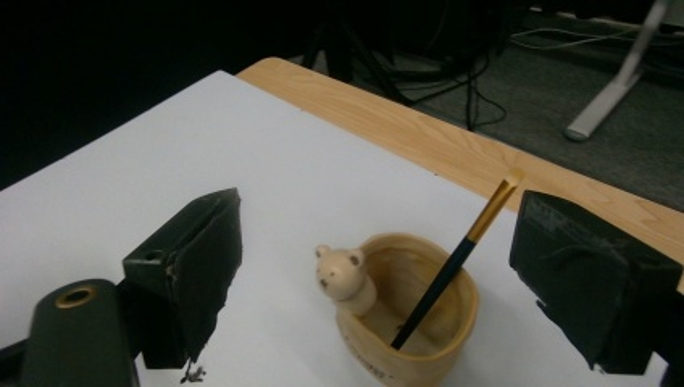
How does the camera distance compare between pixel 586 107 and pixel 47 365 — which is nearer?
pixel 47 365

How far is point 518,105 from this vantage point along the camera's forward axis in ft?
4.49

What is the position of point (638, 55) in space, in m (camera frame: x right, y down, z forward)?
(1.040, -0.483, 1.222)

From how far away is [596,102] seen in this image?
1.25 m

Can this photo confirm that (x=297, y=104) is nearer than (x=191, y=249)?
No

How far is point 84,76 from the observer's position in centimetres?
73.3

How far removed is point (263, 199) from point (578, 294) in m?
0.31

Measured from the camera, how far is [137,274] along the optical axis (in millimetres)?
62

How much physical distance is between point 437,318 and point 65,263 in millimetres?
344

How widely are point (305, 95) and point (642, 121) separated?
1314 millimetres

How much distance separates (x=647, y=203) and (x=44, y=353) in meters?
0.41

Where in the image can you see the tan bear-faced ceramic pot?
(408, 310)

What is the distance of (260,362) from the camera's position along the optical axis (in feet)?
0.82

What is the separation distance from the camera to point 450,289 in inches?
8.36

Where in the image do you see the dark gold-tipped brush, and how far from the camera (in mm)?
(450, 262), 190 mm

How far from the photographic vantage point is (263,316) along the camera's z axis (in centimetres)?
27.1

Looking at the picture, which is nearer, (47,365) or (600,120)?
(47,365)

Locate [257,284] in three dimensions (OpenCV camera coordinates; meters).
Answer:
(-0.070, 0.076, 0.291)

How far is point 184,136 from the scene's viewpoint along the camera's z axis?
44.7 centimetres
